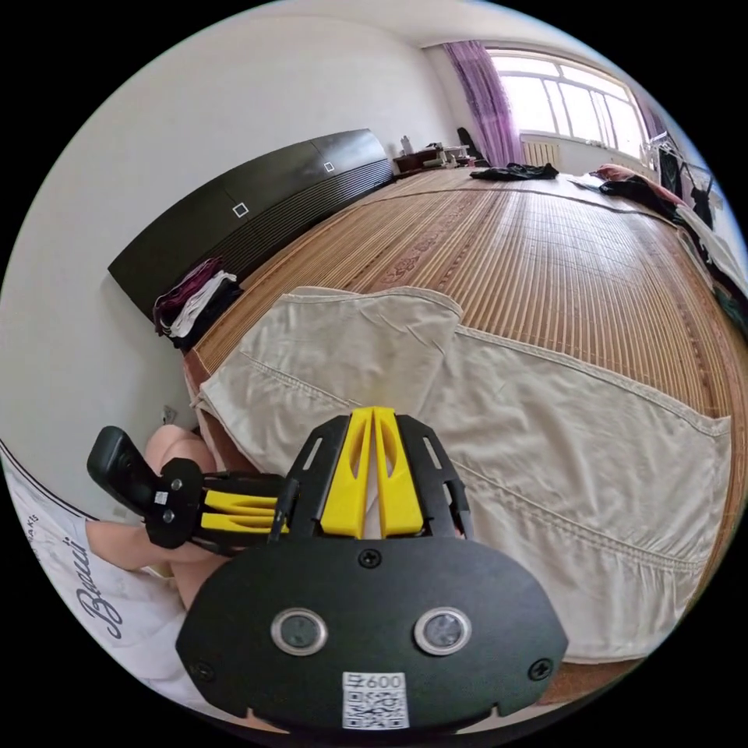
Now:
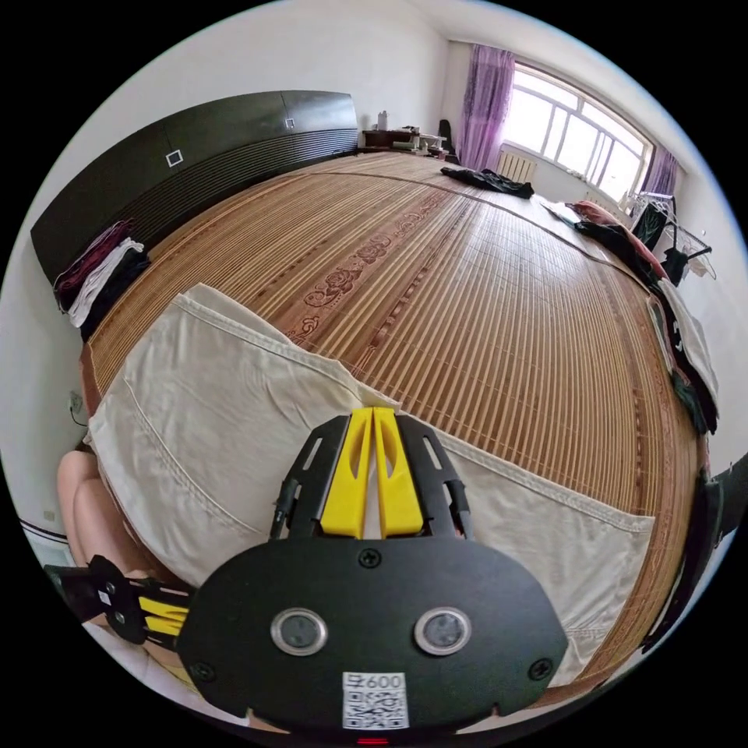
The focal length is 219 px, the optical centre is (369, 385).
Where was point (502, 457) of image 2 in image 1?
[554, 350]
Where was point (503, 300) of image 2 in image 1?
[535, 253]
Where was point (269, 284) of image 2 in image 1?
[352, 278]
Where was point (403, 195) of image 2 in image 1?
[441, 202]
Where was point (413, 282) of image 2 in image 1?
[459, 254]
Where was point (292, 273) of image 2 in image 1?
[368, 269]
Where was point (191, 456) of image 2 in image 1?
[301, 374]
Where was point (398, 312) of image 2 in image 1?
[451, 275]
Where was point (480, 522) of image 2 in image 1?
[544, 398]
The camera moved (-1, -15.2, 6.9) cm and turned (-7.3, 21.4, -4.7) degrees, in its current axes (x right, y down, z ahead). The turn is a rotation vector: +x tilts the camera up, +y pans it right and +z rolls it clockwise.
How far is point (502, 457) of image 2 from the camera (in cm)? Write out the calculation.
Same point in image 1: (554, 350)
Lens distortion: too large to triangulate
Depth by eye: about 23.0 cm
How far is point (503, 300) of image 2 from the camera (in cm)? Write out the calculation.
Same point in image 1: (535, 253)
Lens distortion: too large to triangulate
Depth by eye: about 35.0 cm
